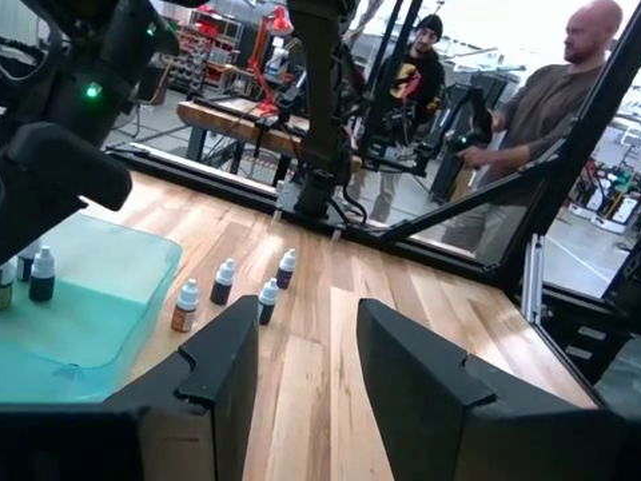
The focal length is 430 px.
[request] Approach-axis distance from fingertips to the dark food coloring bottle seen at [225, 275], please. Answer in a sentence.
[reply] The gripper's remaining advance to be level with the dark food coloring bottle seen at [225, 275] is 0.299 m.
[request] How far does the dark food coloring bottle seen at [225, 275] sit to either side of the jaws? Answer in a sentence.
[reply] Centering the tool tip on the dark food coloring bottle seen at [225, 275] calls for a sideways translation of 0.063 m to the left.
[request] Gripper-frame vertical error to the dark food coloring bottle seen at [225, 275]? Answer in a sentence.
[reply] The TCP, moving up or down in the gripper frame to center on the dark food coloring bottle seen at [225, 275], needs to go 0.120 m down.
